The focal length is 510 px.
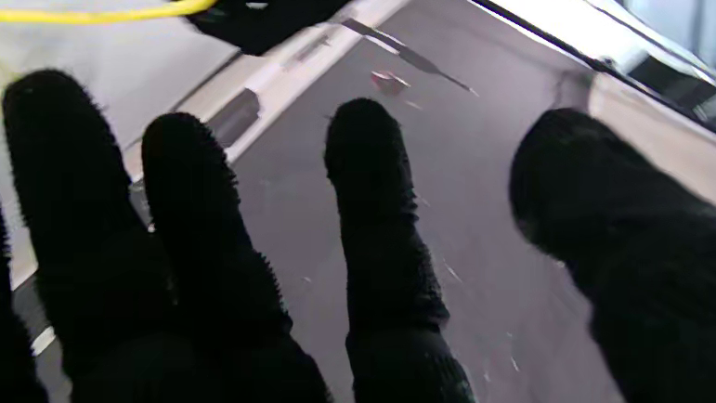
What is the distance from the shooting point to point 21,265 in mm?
451

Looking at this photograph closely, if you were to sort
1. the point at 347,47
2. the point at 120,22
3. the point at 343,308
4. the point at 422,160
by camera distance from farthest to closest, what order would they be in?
the point at 347,47 → the point at 422,160 → the point at 343,308 → the point at 120,22

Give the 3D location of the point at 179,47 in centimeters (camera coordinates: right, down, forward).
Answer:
(-18.4, -15.8, 49.4)

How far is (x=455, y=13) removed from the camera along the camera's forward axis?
40.52 inches

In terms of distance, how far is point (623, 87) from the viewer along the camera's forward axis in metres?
1.10

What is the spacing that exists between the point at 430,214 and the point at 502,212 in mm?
120

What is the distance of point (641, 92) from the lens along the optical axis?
1116 mm

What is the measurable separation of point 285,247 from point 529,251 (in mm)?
342

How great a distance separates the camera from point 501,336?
0.63m

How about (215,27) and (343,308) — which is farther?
(343,308)

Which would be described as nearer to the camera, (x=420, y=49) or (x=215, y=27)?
(x=215, y=27)

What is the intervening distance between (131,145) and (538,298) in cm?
52.9

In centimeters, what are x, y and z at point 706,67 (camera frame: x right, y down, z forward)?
(106.0, -41.7, 162.9)

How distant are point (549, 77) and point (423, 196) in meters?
0.48

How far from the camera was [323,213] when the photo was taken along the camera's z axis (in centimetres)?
62.4

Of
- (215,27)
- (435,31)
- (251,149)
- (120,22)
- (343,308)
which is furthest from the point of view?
(435,31)

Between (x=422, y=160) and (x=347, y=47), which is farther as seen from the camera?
(x=347, y=47)

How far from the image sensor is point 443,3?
3.411ft

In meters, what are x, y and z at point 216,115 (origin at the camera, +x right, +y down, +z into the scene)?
(-0.184, -0.112, 0.637)

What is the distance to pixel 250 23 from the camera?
0.24 metres

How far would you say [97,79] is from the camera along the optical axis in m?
0.38

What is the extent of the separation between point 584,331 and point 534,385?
118 mm

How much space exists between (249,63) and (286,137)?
141 mm
